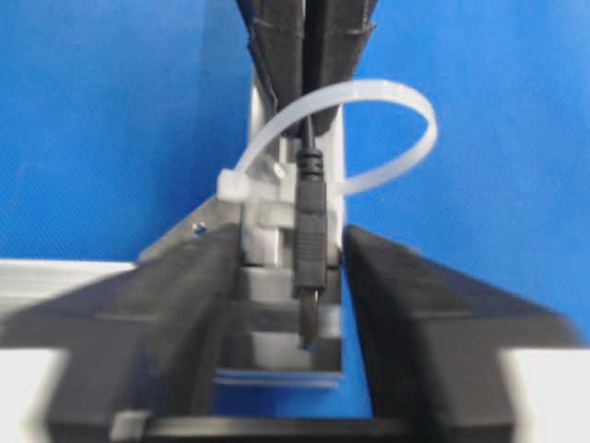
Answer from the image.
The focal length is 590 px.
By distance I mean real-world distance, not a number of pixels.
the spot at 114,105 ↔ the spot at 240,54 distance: 0.051 metres.
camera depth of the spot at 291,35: 0.143 metres.
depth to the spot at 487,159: 0.210 metres.
